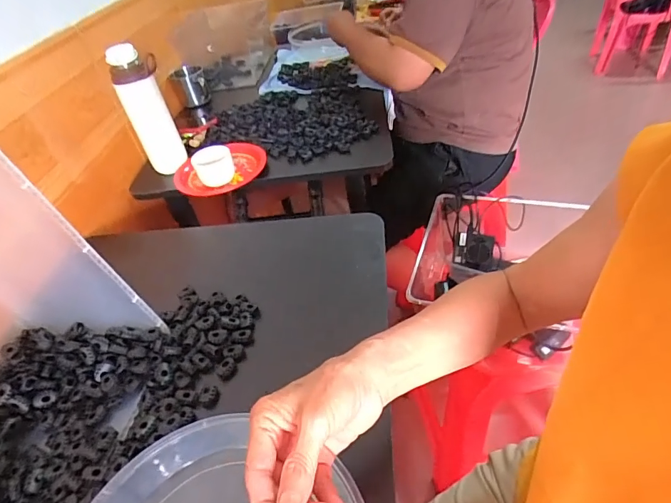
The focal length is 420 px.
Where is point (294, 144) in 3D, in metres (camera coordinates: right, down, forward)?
(-0.079, -0.209, 0.822)

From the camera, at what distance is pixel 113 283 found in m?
0.440

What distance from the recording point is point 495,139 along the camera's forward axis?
100.1cm

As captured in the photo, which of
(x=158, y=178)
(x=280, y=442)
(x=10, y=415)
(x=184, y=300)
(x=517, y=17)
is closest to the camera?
(x=280, y=442)

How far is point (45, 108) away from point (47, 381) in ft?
1.553

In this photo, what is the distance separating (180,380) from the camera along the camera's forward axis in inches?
17.69

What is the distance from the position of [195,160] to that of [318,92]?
41.8 centimetres

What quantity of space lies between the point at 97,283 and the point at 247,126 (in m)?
0.524

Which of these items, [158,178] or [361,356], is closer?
[361,356]

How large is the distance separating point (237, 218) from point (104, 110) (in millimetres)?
323

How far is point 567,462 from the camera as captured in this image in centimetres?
27.9

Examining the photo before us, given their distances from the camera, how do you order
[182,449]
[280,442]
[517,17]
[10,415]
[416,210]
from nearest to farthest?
[280,442] → [182,449] → [10,415] → [517,17] → [416,210]

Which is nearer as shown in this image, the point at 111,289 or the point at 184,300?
the point at 111,289

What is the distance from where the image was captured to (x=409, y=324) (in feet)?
1.168

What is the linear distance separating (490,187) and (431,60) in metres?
0.356

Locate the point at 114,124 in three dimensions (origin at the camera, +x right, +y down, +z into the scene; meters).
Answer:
(-0.428, -0.247, 0.818)

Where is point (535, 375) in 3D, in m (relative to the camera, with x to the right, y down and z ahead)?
(0.350, 0.217, 0.736)

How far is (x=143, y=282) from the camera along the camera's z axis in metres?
0.595

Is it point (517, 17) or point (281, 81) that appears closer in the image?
point (517, 17)

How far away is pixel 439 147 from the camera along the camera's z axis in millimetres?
1019

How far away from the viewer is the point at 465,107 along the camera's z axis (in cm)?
95.9

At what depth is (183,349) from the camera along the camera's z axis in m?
0.476

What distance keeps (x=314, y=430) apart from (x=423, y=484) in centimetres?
83.8
